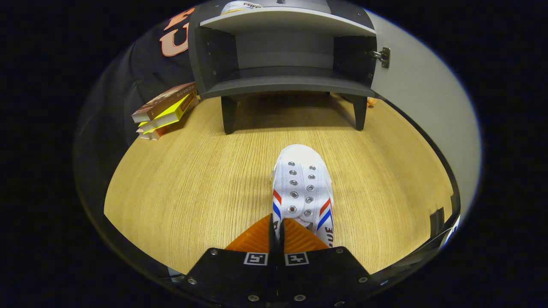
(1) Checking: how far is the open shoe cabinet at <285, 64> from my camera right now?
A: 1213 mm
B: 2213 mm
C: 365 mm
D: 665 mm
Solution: C: 365 mm
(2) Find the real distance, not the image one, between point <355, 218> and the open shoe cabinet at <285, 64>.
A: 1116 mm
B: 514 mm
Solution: B: 514 mm
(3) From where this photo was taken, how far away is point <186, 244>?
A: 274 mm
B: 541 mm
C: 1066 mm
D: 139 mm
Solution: D: 139 mm
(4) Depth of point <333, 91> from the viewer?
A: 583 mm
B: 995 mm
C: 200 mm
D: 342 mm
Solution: C: 200 mm
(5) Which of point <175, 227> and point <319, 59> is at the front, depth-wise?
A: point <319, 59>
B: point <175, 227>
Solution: B: point <175, 227>
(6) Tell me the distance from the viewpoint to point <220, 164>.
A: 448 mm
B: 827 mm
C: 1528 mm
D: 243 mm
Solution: D: 243 mm
